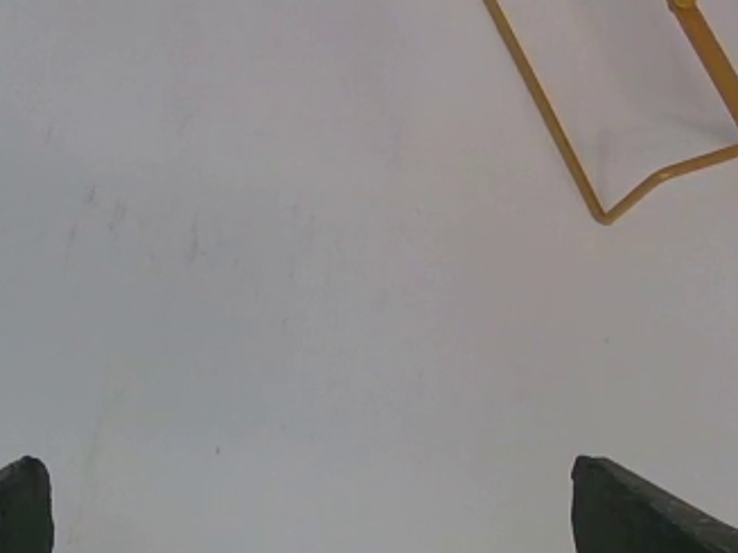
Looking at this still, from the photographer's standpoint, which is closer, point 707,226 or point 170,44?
point 170,44

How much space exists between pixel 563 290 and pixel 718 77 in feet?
0.365

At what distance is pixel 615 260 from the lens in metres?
0.403

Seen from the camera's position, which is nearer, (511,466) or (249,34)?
(511,466)

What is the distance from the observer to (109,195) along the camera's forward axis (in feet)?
1.185

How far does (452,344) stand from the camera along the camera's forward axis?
0.370 metres

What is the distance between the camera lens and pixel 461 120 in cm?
41.3

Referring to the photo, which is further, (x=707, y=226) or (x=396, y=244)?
(x=707, y=226)

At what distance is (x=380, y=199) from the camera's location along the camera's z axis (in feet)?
1.274

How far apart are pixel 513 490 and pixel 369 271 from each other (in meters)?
0.108

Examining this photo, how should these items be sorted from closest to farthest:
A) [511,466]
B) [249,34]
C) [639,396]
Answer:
[511,466] → [639,396] → [249,34]

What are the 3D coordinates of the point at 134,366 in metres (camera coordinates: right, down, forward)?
(-0.091, 0.035, 0.336)

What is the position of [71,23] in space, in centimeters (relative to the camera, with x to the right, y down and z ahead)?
(-13.0, -10.9, 38.7)

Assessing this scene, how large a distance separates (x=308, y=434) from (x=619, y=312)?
5.95 inches

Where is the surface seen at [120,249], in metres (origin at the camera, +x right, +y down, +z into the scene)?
(-0.100, -0.011, 0.354)

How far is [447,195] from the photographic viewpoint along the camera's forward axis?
397mm

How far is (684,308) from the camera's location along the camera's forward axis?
40.2 centimetres

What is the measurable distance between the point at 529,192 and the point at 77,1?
0.712ft

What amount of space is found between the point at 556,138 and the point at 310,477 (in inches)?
7.73

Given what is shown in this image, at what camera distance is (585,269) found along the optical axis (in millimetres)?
398

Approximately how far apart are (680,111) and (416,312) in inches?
6.96

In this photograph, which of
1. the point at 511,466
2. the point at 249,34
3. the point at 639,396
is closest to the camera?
the point at 511,466

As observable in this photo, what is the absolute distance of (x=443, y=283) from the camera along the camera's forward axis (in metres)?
0.380
